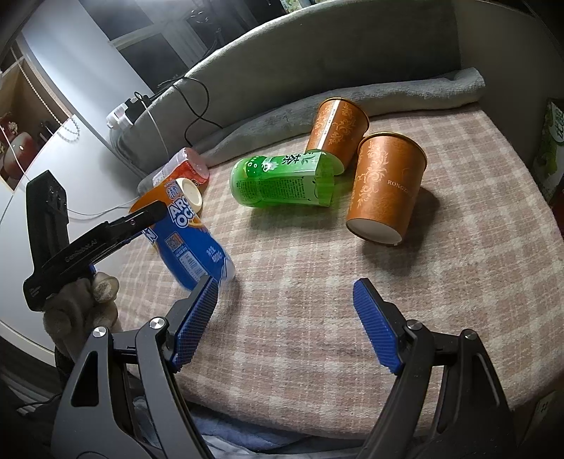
Question: The green cup seen at <282, 182> or the surface at <171, 111>: which one is farther away from the camera?
[A] the green cup seen at <282, 182>
[B] the surface at <171, 111>
Answer: [B]

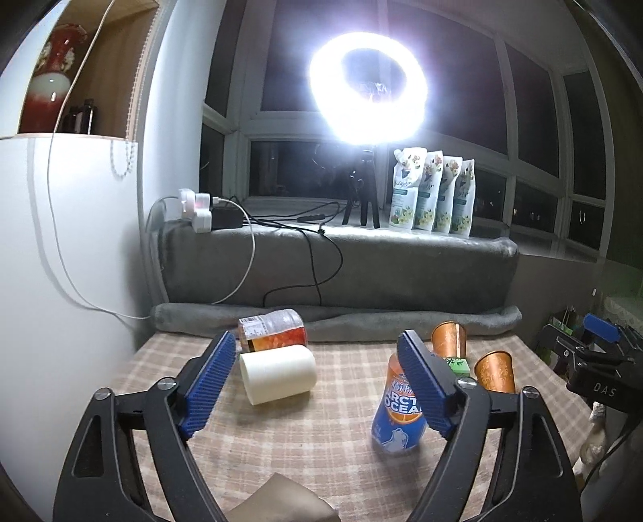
Question: The checked tablecloth seen at <306, 434> or the surface at <294, 206>: which one is farther away from the camera?
[A] the surface at <294, 206>
[B] the checked tablecloth seen at <306, 434>
Answer: [A]

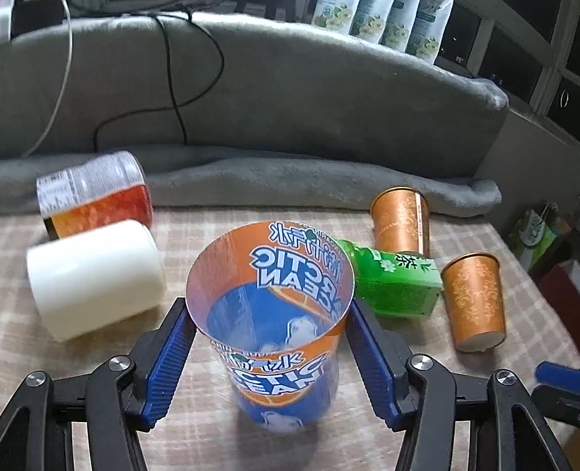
Question: The rolled grey blanket seen at <277, 178> or the surface at <518, 158>: which one is farther away from the camera?
[A] the surface at <518, 158>
[B] the rolled grey blanket seen at <277, 178>
Answer: [A]

